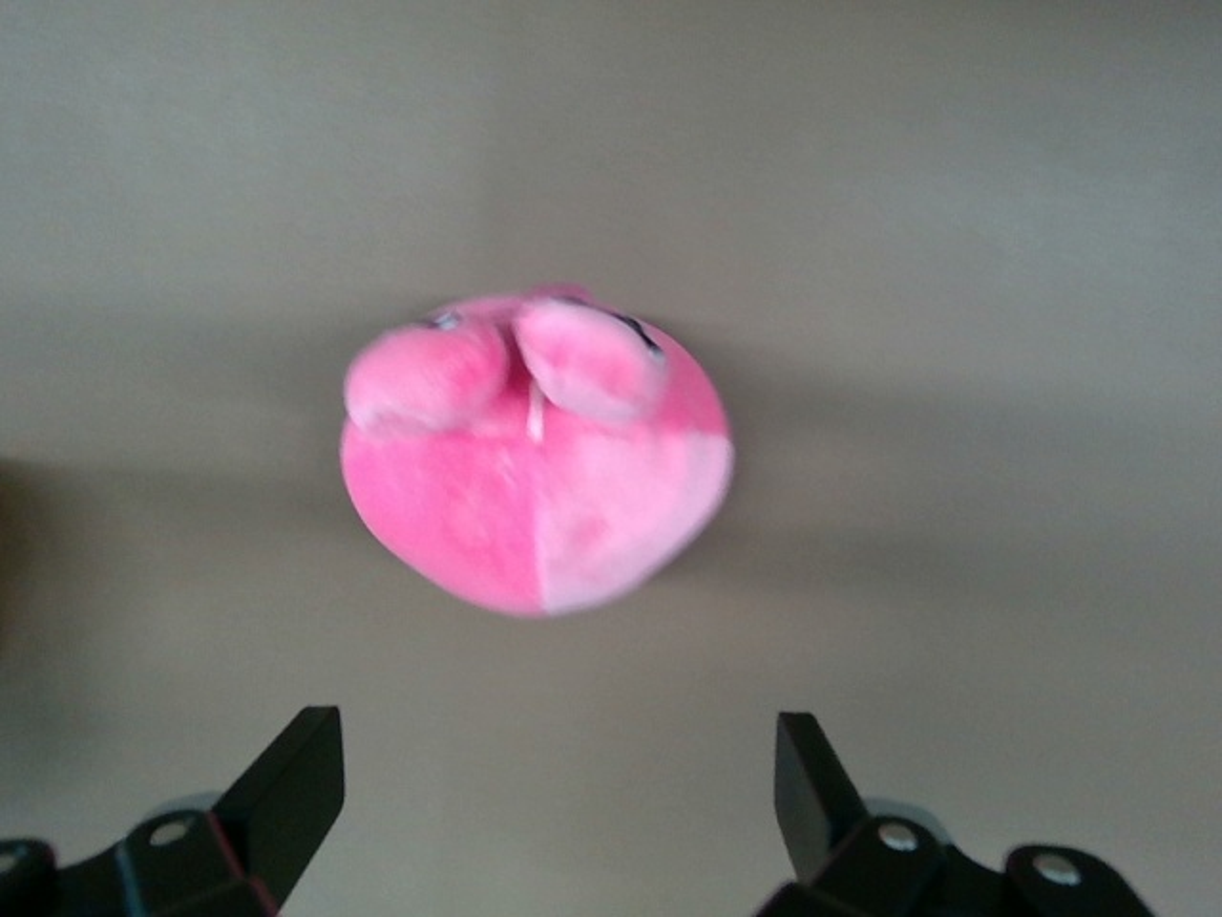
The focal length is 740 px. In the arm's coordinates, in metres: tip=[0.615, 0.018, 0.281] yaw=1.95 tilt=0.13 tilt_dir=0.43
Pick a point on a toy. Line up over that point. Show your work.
Toy: pixel (537, 470)
Where the gripper would land: (583, 516)
Offset right in the image ≈ -0.017 m
Offset up in the image ≈ 0.022 m
Image right, in the arm's axes = (cos(yaw), sin(yaw)) = (cos(1.95), sin(1.95)) = (-0.370, 0.929)
Image up, in the arm's axes = (-sin(yaw), cos(yaw)) = (-0.929, -0.370)
Move = offset right * image right + offset up * image up = -0.017 * (-0.370, 0.929) + 0.022 * (-0.929, -0.370) = (-0.014, -0.024) m
Target = tip + move = (0.615, 0.018) + (-0.014, -0.024) = (0.601, -0.006) m
Distance to move = sqrt((-0.014)^2 + (-0.024)^2) = 0.028 m
Lined up already (within 0.02 m)? 0.028 >= 0.02, so no
